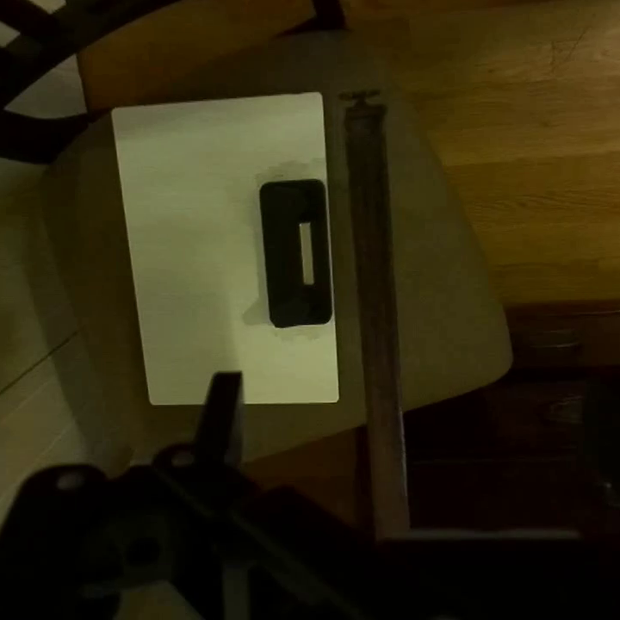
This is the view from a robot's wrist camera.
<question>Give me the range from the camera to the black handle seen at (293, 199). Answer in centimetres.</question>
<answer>56.9</answer>
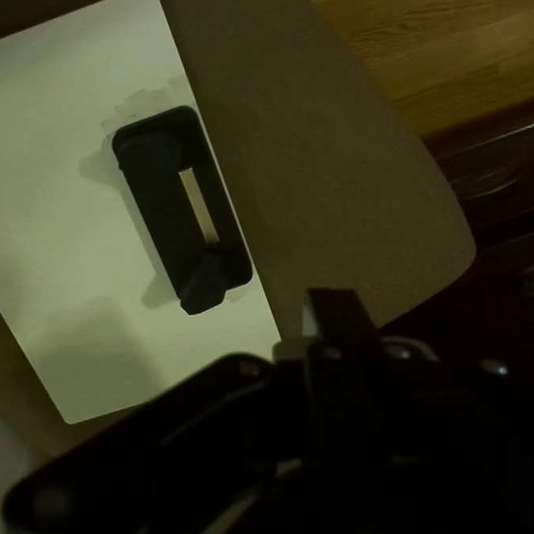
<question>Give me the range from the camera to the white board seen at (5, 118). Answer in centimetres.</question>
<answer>38.4</answer>
